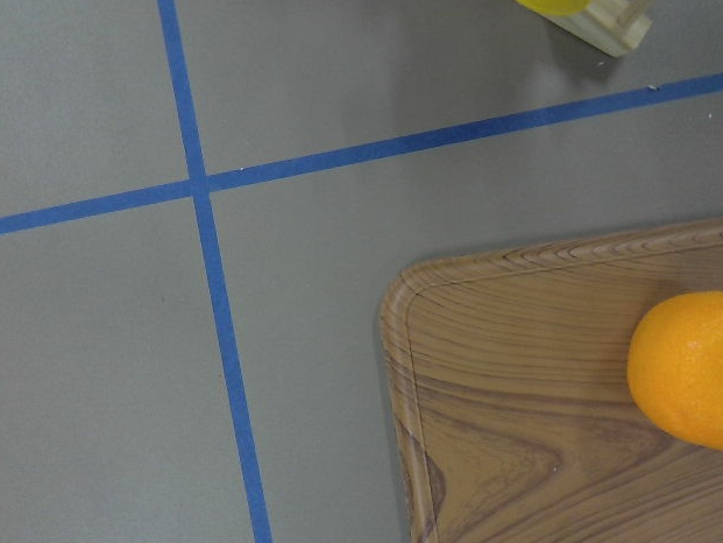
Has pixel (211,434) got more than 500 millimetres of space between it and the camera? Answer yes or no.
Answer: No
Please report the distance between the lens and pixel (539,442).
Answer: 296 millimetres
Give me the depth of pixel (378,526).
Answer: 313 millimetres
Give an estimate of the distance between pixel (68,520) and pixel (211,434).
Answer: 103 millimetres
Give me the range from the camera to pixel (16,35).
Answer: 329 millimetres
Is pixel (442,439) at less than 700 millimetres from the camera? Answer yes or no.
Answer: Yes
